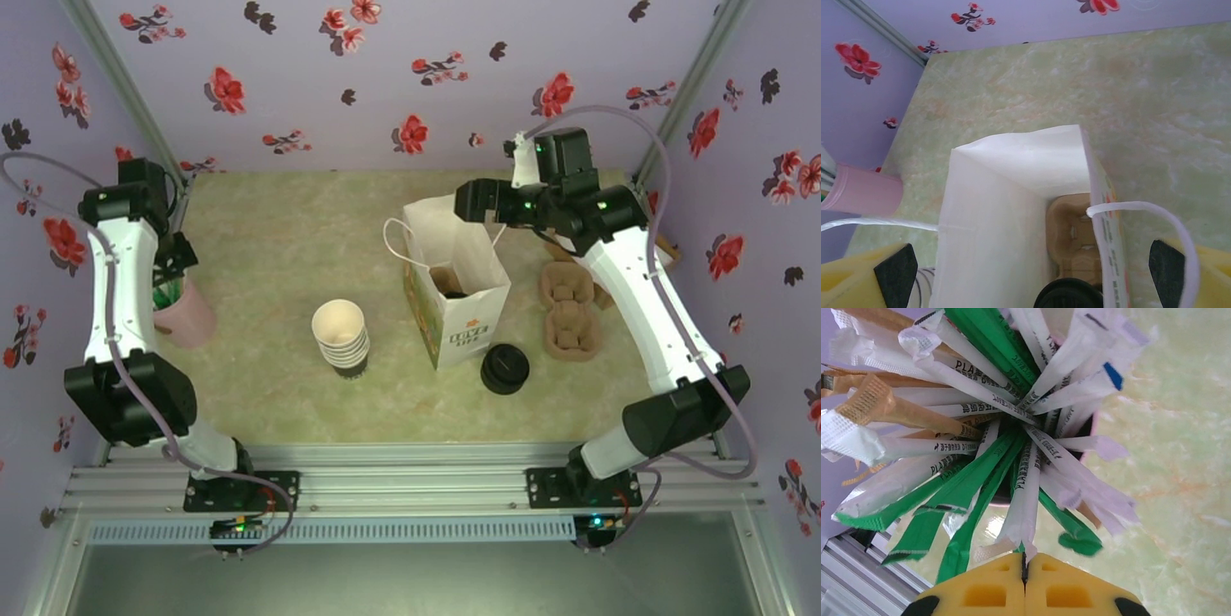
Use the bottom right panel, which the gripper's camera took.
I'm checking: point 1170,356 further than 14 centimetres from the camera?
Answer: Yes
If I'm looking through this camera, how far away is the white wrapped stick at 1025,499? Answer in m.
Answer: 0.117 metres
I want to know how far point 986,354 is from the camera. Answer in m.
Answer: 0.149 metres
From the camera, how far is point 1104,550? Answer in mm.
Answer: 315 millimetres
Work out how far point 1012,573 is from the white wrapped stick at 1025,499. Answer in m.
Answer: 0.045 metres
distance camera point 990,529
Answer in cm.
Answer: 33.6 centimetres
